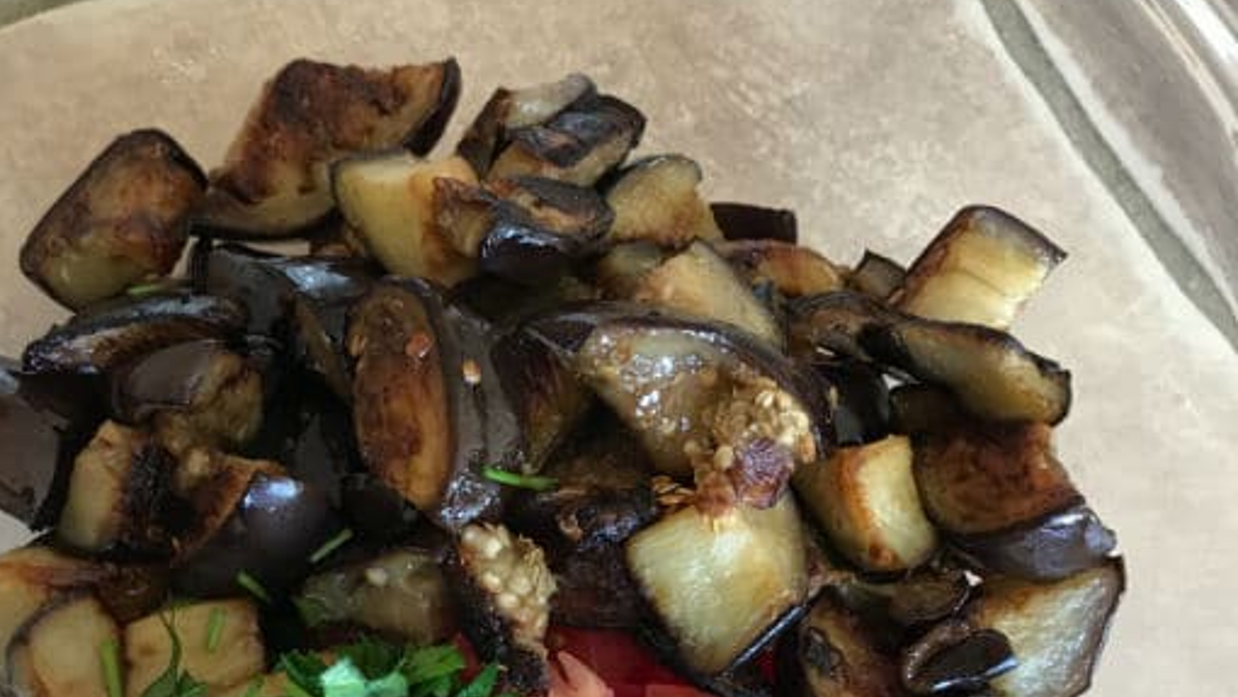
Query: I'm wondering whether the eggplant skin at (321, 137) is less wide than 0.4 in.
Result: Nope.
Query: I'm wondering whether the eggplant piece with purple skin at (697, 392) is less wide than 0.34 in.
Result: Nope.
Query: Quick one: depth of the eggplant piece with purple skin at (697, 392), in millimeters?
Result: 373
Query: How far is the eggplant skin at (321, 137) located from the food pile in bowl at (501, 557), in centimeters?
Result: 8.7
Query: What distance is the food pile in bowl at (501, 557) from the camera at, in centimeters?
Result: 37.0
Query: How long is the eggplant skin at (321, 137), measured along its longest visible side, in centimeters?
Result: 4.4
